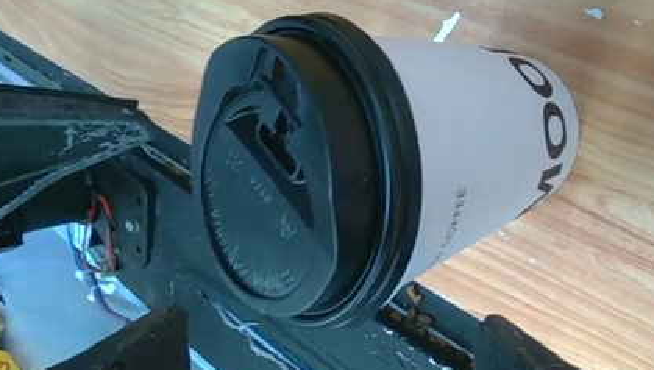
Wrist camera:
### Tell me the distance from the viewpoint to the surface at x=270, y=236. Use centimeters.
18.9

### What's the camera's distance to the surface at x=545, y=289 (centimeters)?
26.8

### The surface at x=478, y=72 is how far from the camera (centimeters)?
20.2

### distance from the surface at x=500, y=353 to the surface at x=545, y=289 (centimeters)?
16.6

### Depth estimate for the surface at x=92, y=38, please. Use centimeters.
51.9

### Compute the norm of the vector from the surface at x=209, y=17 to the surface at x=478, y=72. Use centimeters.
24.1

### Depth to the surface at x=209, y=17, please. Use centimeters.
40.5

